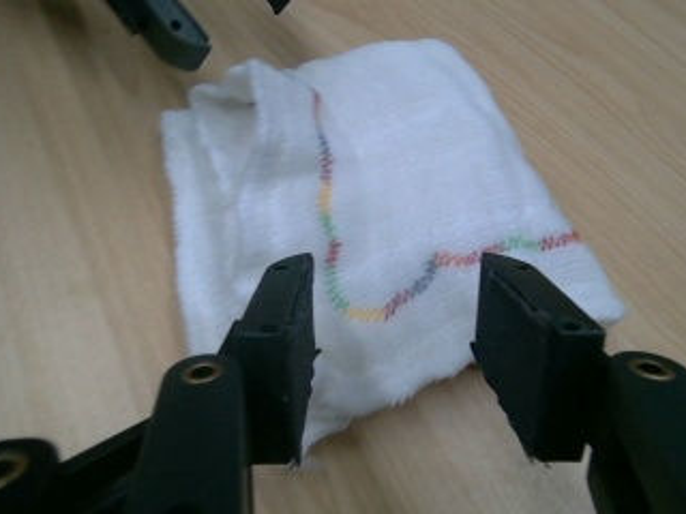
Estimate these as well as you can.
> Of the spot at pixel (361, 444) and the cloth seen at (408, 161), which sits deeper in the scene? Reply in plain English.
That's the cloth seen at (408, 161).
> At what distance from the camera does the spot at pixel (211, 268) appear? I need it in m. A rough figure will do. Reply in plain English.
0.16 m or so.
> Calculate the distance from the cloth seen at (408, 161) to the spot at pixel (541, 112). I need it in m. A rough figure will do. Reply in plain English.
Approximately 0.11 m.
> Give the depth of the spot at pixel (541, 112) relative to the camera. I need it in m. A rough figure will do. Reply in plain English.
Close to 0.23 m.
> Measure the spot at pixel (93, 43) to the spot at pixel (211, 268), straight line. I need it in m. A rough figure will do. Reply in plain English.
Somewhere around 0.15 m.
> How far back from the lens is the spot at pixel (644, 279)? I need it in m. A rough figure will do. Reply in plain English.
0.18 m, roughly.
